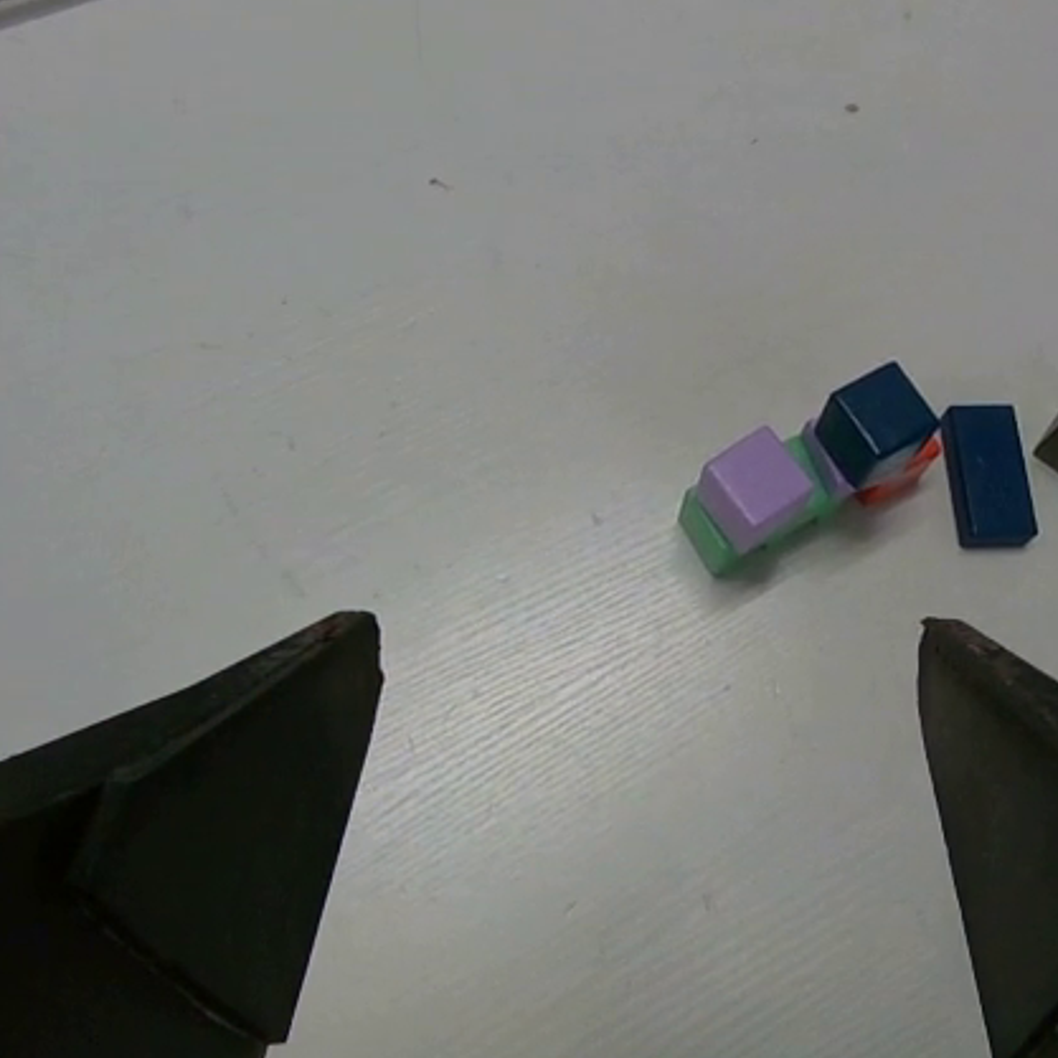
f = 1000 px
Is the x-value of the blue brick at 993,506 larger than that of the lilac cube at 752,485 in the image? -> yes
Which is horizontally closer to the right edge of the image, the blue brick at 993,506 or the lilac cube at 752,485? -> the blue brick
